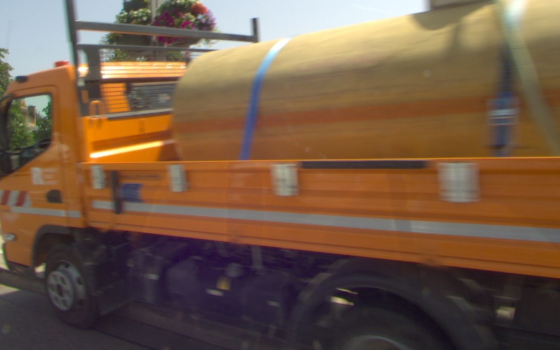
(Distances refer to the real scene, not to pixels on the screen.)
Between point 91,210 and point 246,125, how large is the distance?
4.28 ft

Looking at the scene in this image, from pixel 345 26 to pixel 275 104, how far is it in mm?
729

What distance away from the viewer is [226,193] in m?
2.60

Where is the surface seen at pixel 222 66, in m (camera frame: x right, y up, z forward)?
(-0.40, 0.72, 3.21)

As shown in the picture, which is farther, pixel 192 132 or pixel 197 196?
pixel 192 132

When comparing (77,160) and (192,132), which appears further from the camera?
(77,160)

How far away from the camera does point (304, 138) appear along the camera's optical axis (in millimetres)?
2793

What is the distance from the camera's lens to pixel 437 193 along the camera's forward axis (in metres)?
2.02

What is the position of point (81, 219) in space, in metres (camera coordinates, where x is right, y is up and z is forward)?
(-1.56, -0.33, 3.64)

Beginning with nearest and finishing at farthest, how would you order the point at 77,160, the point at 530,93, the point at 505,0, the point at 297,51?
1. the point at 530,93
2. the point at 505,0
3. the point at 297,51
4. the point at 77,160

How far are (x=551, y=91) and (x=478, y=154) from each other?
416 mm

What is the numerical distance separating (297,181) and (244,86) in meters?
0.91

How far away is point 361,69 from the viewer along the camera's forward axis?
2.61m

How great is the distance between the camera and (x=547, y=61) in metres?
2.17

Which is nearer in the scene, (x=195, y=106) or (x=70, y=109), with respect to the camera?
(x=195, y=106)

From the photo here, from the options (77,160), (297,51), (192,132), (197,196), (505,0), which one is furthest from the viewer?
(77,160)

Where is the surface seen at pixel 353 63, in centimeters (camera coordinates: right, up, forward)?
(41, 60, 266)

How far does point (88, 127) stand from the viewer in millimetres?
3235

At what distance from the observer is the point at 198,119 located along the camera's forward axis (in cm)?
315

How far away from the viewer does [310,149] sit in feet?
9.25

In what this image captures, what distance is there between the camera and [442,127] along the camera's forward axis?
242 cm

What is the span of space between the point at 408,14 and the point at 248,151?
1239 millimetres

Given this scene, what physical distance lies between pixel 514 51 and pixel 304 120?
43.3 inches
